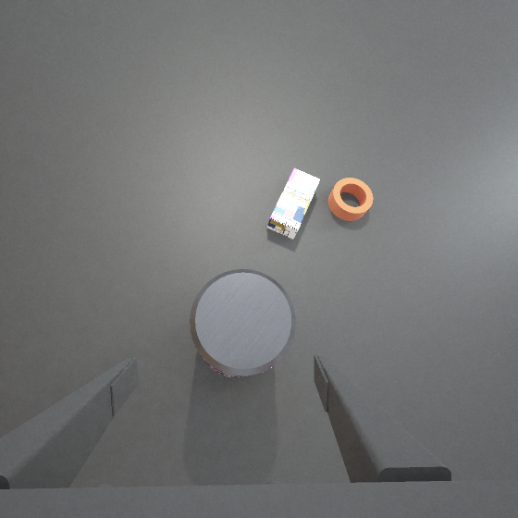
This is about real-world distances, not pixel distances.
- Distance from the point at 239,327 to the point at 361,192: 252 mm
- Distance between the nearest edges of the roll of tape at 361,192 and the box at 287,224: 19 mm
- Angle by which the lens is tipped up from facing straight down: 22 deg
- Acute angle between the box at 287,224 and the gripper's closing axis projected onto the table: 66 deg
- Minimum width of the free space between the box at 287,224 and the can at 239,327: 90 mm
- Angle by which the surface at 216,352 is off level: 0 deg
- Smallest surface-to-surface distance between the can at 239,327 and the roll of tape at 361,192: 149 mm
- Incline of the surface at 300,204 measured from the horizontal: 0 deg
